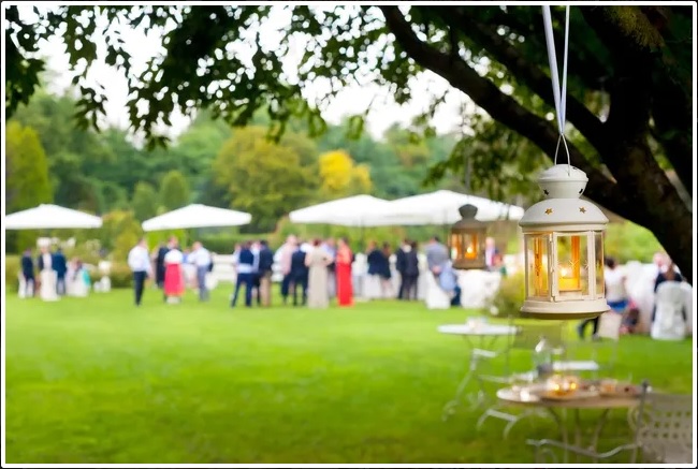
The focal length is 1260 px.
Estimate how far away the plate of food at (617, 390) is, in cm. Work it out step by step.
Endpoints: (599, 389), (641, 390)
True size: about 28.2 cm
Size in pixels = sqrt((641 - 599)^2 + (390 - 389)^2) = 42 px
Distance from the camera = focal length * true size / size in pixels = 1260 * 28.2 / 42 = 846.0 cm
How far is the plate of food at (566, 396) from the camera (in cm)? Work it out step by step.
Endpoints: (540, 396), (598, 395)
True size: about 38.8 cm
Size in pixels = sqrt((598 - 540)^2 + (396 - 395)^2) = 58 px
Distance from the camera = focal length * true size / size in pixels = 1260 * 38.8 / 58 = 842.9 cm
